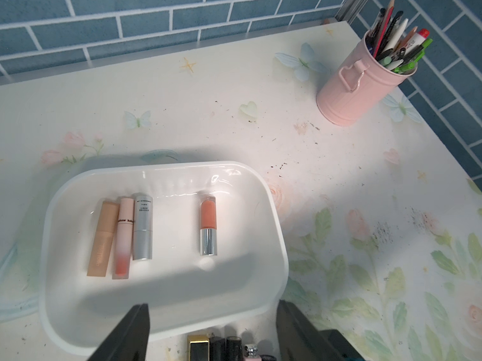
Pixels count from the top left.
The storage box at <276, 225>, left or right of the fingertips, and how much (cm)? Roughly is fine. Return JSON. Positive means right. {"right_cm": 8}
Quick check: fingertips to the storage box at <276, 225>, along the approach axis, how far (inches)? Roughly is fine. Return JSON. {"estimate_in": 6}
